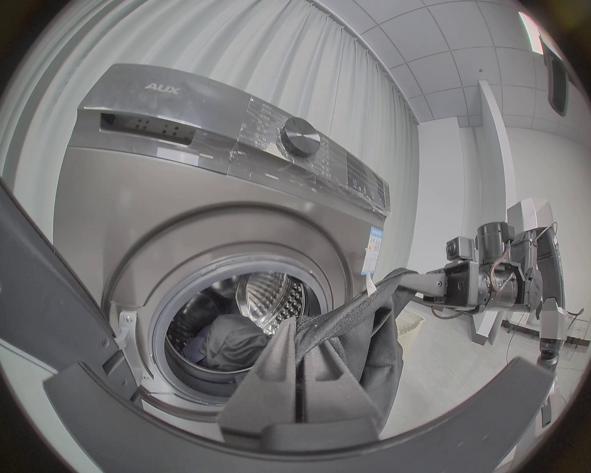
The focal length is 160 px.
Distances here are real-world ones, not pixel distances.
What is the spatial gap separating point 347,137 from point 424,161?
7.074 feet

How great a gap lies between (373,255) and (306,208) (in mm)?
239

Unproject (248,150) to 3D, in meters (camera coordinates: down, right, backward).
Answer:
(-0.102, -0.054, -0.174)

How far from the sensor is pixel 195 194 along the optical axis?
157mm

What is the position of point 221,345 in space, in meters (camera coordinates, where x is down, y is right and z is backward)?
(0.271, -0.180, -0.330)

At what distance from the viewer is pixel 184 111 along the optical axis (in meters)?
0.12

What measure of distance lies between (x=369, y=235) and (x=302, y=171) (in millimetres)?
222

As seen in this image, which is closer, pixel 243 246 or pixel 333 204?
pixel 243 246

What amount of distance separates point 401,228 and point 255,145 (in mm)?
2133

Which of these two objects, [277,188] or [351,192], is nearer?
[277,188]

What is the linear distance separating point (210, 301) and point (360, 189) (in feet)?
1.72

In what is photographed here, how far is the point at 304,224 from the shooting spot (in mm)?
245

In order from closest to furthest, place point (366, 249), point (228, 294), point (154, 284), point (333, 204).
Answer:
point (154, 284), point (333, 204), point (366, 249), point (228, 294)

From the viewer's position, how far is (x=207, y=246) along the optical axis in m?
0.18

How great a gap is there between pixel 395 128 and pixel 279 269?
2328mm

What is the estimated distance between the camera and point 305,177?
223mm

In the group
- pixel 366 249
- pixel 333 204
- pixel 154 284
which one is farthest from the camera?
pixel 366 249

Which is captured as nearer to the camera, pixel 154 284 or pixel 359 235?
pixel 154 284

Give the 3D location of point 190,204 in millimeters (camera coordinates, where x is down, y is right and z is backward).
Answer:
(-34, -113, -156)

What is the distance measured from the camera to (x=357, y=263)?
335 mm

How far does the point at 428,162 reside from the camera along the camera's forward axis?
2036mm

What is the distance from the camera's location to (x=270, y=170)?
7.63 inches

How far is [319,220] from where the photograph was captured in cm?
25.6
